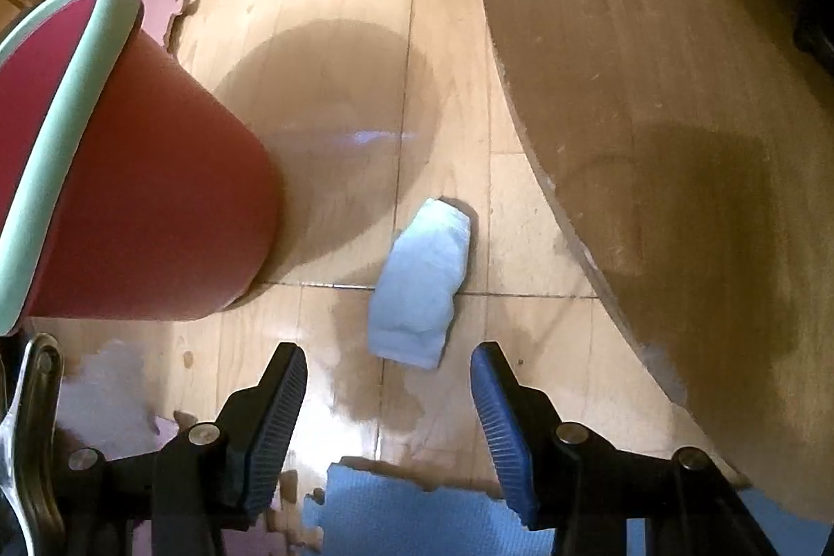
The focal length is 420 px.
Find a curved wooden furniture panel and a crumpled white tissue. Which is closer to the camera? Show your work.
Curved wooden furniture panel: at (699, 193), depth ≈ 17.9 cm
Crumpled white tissue: at (424, 283), depth ≈ 31.3 cm
Depths: 17.9 < 31.3
Closer: curved wooden furniture panel
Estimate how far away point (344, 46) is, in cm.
40.4
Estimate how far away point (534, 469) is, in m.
0.072
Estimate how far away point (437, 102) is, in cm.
36.4
